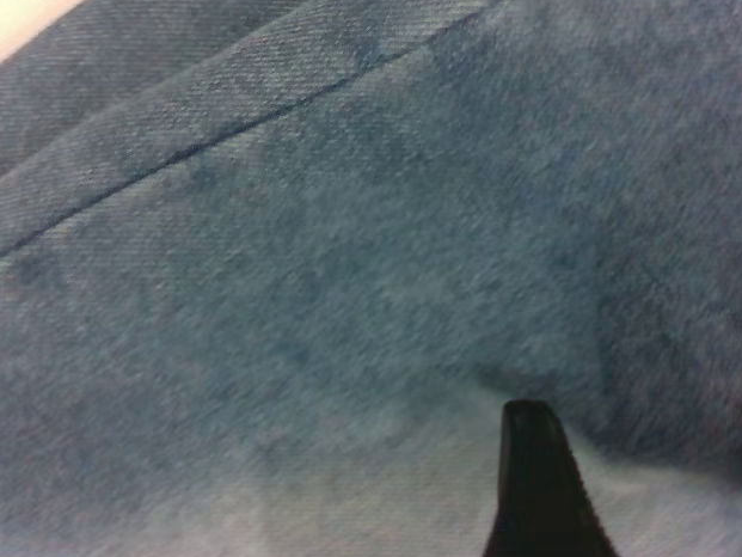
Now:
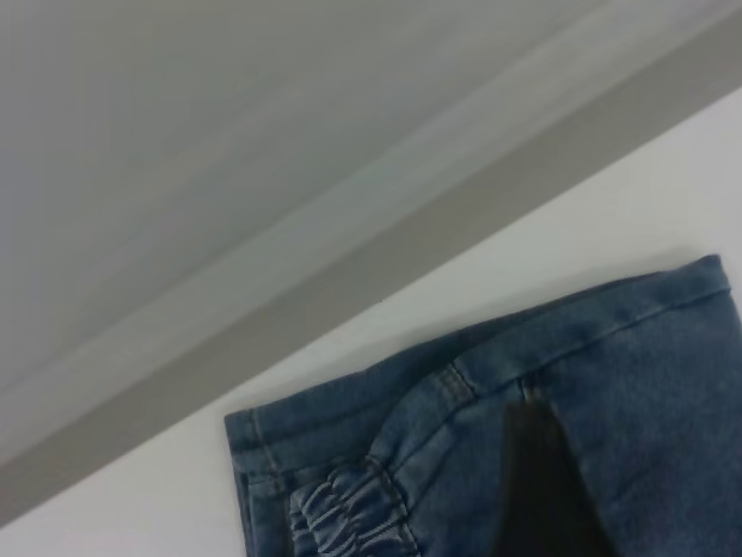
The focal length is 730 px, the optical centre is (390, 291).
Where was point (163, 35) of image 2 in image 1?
out of view
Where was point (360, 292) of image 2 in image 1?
out of view
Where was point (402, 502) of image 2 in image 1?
out of view
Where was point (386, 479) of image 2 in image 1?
out of view
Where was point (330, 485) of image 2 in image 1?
out of view
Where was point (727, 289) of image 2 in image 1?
out of view
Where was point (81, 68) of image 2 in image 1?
out of view
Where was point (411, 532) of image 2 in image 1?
out of view
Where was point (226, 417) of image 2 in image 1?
out of view
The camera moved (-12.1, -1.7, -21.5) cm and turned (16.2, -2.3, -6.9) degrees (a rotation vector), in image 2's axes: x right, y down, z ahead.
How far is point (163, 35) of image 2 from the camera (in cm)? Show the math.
Match in image 1: out of view, so can't triangulate
Estimated depth ≈ 43.6 cm
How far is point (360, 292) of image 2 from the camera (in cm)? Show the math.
Match in image 1: out of view, so can't triangulate
Estimated depth ≈ 41.3 cm
